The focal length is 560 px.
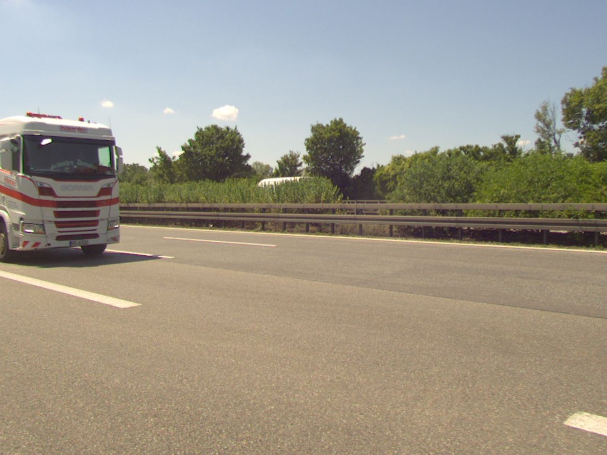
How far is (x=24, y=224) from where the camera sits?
48.4 ft

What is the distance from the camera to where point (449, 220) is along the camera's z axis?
17.3 m

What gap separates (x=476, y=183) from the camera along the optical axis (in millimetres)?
17869

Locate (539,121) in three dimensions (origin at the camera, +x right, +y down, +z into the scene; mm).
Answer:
(16786, -7329, 39024)

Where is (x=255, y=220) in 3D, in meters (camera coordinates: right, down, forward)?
(-2.02, -0.28, 23.55)

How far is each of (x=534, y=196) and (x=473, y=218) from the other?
6.50ft

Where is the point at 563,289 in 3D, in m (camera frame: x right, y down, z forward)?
(3.97, 0.92, 8.54)

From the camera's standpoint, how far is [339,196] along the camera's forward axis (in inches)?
918

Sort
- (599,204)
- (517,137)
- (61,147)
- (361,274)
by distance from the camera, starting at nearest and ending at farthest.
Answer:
(361,274) → (599,204) → (61,147) → (517,137)

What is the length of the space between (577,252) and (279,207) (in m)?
12.1

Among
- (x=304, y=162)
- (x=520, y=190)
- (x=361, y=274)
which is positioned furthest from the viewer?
(x=304, y=162)

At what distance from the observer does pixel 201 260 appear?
1346 cm

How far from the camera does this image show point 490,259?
497 inches

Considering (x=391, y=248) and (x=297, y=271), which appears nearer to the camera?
(x=297, y=271)

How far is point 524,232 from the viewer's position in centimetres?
1903

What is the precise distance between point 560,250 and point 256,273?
8172 mm

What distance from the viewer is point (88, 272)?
1192cm

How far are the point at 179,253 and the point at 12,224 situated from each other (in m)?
4.28

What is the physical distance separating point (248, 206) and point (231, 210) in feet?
5.83

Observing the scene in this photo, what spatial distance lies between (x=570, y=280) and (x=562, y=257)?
3894 millimetres

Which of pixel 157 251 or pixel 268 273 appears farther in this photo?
pixel 157 251

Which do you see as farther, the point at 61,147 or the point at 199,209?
the point at 199,209

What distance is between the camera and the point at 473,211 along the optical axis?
1731cm
